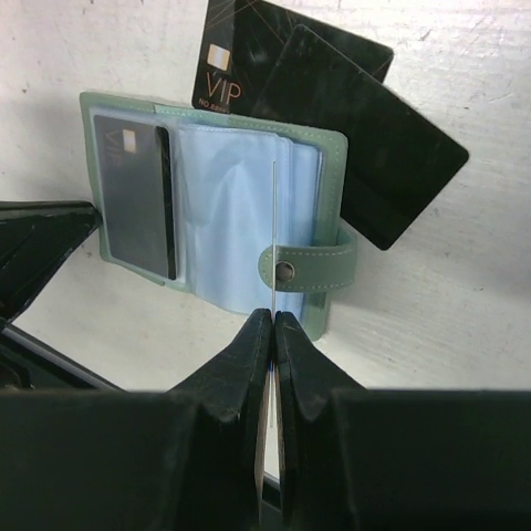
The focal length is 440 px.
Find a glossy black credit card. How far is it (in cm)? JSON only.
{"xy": [132, 148], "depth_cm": 22.8}
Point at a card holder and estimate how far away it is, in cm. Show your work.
Pixel: (186, 205)
Edge pixels: (199, 297), (229, 115)
Apparent span = sqrt((229 - 199)^2 + (297 - 115)^2) = 184 px
Real span ≈ 9.8 cm
Depth = focal length * real span / apparent span = 440 * 9.8 / 184 = 23.4 cm
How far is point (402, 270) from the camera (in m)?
0.189
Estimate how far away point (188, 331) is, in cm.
27.6
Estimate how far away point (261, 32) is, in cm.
17.9
